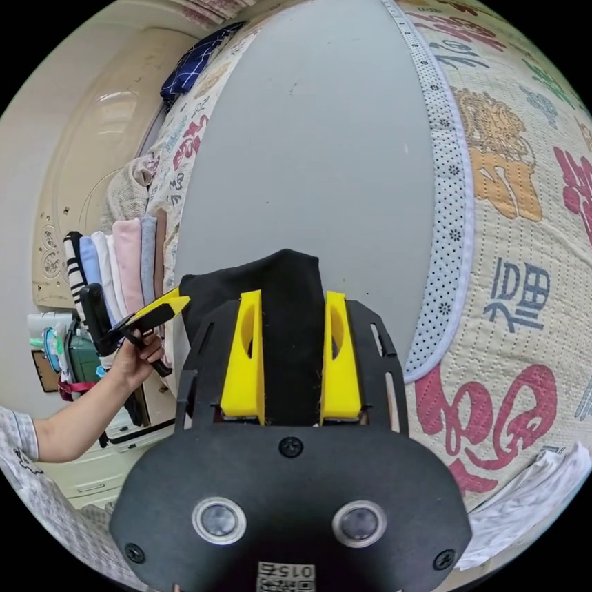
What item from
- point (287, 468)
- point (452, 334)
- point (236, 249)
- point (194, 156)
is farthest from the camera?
point (194, 156)

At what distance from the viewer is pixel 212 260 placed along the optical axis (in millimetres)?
391

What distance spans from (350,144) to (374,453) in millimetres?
326

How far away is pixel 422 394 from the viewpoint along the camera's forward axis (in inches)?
7.97

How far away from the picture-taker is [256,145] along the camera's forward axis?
1.058ft

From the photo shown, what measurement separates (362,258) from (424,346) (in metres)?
0.13

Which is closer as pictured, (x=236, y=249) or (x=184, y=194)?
(x=236, y=249)

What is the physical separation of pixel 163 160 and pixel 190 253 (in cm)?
73.3

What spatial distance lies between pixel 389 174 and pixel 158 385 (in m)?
1.57

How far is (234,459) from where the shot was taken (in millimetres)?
41

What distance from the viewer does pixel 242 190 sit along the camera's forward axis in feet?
1.11

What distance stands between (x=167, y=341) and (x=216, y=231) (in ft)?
1.72

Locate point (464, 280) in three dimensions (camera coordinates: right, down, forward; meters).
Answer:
(0.191, -0.019, 0.172)

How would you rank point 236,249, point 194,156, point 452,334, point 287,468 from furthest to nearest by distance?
point 194,156 > point 236,249 > point 452,334 > point 287,468

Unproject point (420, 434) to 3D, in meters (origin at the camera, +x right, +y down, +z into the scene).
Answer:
(0.182, 0.200, 0.203)

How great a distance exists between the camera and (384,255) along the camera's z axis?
8.48 inches

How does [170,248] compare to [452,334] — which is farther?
[170,248]

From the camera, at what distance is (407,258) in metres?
0.20

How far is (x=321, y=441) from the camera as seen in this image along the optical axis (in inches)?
1.83

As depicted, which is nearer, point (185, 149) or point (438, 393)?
point (438, 393)

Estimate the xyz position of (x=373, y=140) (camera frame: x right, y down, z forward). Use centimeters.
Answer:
(10.8, -21.7, 20.8)

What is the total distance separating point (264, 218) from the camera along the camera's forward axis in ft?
1.01

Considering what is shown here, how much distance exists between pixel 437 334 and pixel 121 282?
2.822 ft
